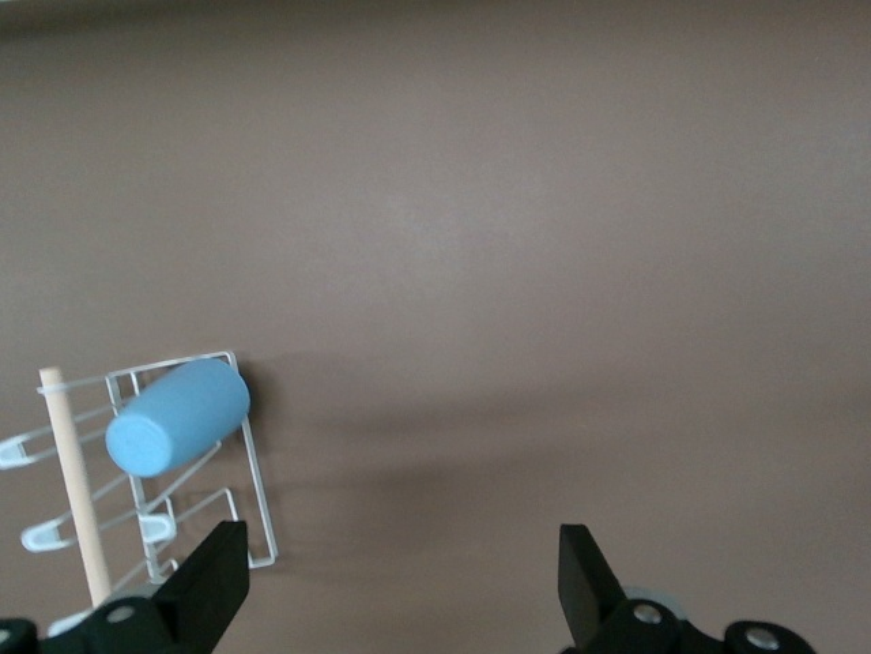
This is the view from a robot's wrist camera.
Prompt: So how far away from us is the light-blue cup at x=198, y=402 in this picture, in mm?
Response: 448

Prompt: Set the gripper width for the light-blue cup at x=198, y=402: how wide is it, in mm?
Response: 72

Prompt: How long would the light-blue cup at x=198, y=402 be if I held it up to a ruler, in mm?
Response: 137

